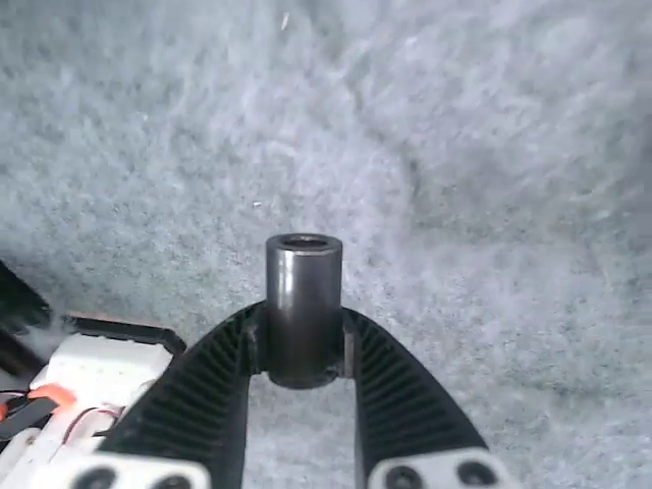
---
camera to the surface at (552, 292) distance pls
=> The camera is 0.174 metres from the surface at (552, 292).
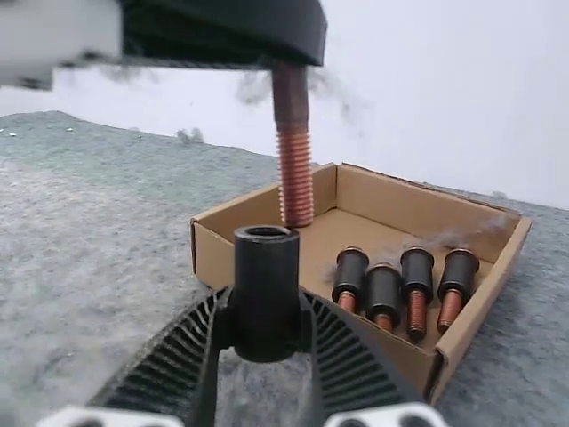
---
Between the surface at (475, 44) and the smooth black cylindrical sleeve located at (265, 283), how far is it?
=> Looks like 0.335 metres.
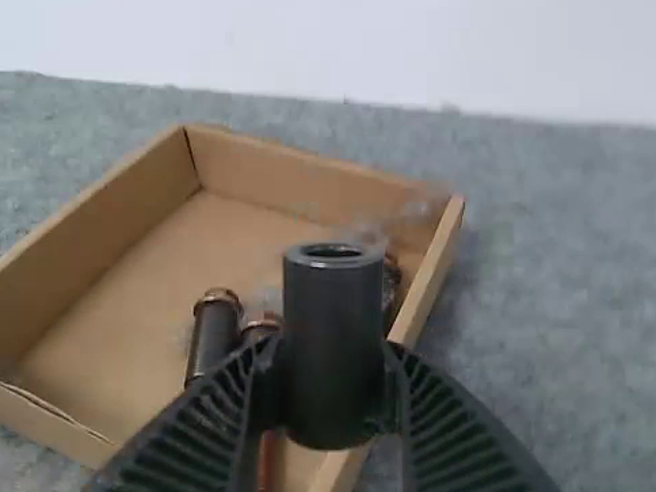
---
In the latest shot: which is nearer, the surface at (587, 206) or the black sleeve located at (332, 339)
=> The black sleeve located at (332, 339) is closer.
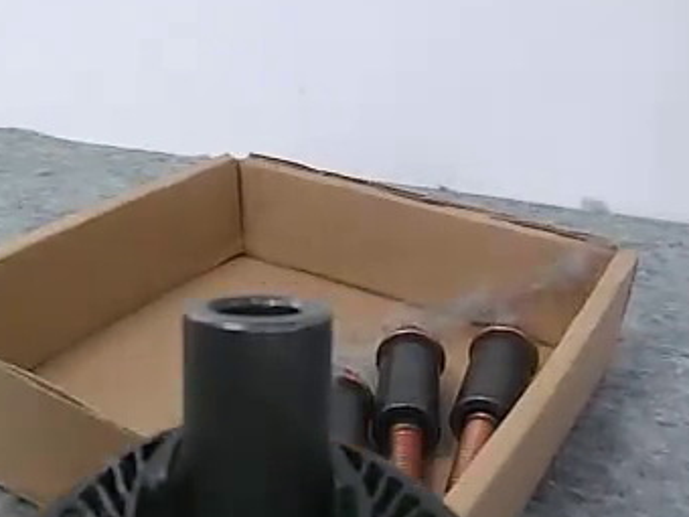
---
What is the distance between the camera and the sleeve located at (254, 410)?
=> Roughly 0.107 metres.
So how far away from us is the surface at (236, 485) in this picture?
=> The depth is 0.109 metres.
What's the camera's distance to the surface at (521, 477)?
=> Roughly 0.215 metres from the viewpoint.
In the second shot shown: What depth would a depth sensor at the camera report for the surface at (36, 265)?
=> 0.265 metres from the camera.
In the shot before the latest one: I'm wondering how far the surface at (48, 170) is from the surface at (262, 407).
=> That's roughly 0.294 metres.
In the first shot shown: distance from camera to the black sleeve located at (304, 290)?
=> Roughly 0.114 metres from the viewpoint.
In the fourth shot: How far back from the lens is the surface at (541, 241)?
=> It's 0.291 metres away.
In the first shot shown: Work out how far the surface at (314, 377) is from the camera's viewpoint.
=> Depth: 0.118 metres.
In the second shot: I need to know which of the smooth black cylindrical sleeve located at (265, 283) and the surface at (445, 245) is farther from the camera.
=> My answer is the surface at (445, 245).
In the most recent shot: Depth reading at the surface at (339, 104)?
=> Around 0.432 metres.
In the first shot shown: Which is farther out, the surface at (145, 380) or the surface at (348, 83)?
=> I think the surface at (145, 380).
